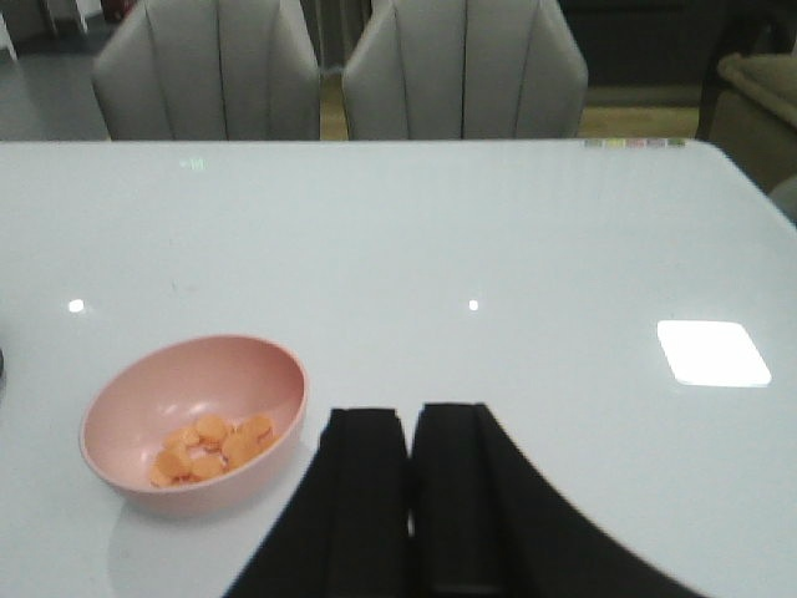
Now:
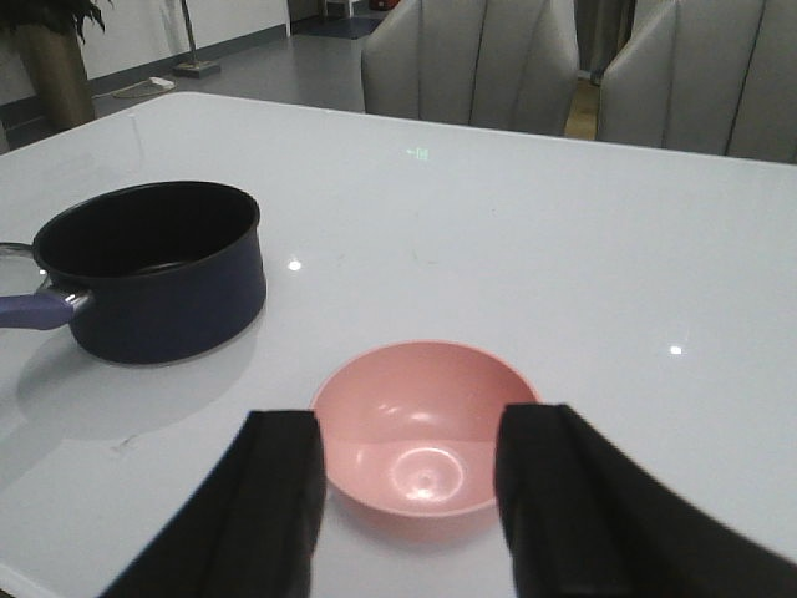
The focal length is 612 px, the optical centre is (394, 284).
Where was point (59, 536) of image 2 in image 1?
out of view
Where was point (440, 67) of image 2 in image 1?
[183, 82]
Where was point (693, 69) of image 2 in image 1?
[419, 63]
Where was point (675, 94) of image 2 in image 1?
[409, 87]
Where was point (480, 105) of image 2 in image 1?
[233, 114]
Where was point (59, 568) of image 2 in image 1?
out of view
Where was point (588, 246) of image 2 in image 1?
[343, 245]
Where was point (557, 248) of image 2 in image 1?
[316, 253]
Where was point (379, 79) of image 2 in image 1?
[118, 100]
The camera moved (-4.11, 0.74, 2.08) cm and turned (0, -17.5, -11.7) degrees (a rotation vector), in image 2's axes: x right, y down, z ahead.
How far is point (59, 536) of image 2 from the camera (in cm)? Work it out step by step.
In image 1: out of view, so can't triangulate
Depth ~ 35.1 cm
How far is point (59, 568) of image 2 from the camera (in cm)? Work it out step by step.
In image 1: out of view, so can't triangulate
Depth ~ 33.4 cm
